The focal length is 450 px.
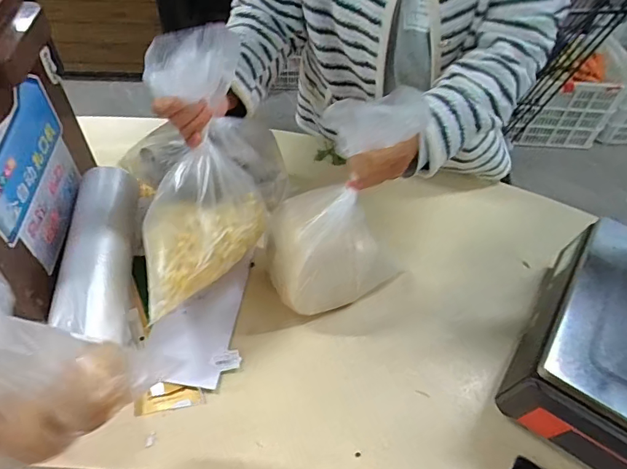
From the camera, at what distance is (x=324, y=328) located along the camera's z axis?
27.27 inches

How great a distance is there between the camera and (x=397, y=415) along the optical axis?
625 millimetres

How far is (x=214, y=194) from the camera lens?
0.610 metres

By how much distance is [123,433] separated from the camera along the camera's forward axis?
23.00 inches

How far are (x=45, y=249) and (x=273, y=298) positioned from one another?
0.341m

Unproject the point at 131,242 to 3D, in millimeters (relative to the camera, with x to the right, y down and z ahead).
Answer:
(-289, 13, 722)

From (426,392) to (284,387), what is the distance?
0.201 meters

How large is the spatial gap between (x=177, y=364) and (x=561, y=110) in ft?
6.796

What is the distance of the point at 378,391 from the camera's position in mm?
639

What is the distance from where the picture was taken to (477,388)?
0.665m

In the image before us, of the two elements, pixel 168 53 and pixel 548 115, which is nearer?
pixel 168 53

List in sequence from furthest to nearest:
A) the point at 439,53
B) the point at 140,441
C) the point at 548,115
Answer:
the point at 548,115, the point at 439,53, the point at 140,441

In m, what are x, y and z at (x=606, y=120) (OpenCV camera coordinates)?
(1.366, -0.535, 2.121)

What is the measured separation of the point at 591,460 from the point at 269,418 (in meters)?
0.413

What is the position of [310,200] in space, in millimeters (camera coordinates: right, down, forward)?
(-4, -49, 649)

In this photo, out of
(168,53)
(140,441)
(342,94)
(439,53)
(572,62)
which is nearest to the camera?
(168,53)

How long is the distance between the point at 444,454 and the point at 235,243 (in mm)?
396

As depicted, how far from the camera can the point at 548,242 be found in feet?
2.680

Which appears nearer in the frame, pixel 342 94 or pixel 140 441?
pixel 140 441

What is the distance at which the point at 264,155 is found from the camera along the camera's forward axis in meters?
0.739

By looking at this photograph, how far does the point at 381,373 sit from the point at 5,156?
57.5cm

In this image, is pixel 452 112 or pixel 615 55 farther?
pixel 615 55

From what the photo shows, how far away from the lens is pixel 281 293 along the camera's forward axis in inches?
26.92
